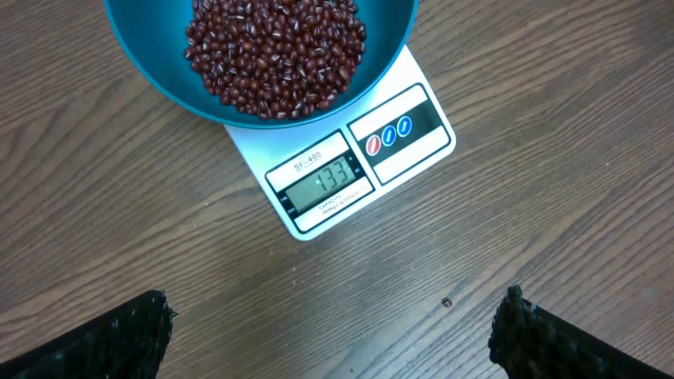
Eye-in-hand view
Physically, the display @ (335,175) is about 5 centimetres in length.
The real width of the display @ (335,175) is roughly 2 centimetres.
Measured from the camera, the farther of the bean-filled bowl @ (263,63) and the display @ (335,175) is the display.
